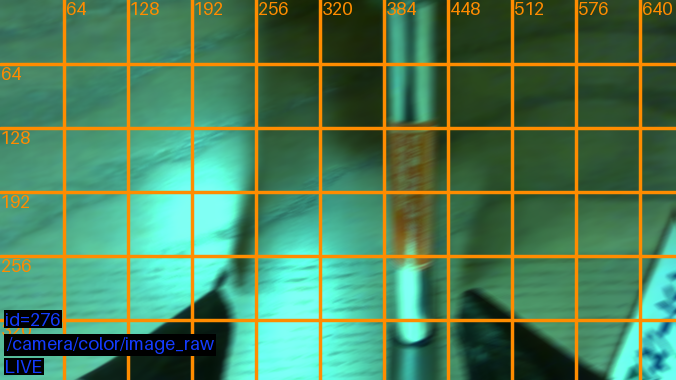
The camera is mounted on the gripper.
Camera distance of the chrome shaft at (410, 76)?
6.8 cm
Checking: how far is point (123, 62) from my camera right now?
7.9 cm
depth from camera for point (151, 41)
7.7 cm
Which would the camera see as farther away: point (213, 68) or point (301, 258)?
point (301, 258)
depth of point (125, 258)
10.1 cm
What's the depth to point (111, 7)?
7.4 cm
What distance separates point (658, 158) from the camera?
8.5 cm
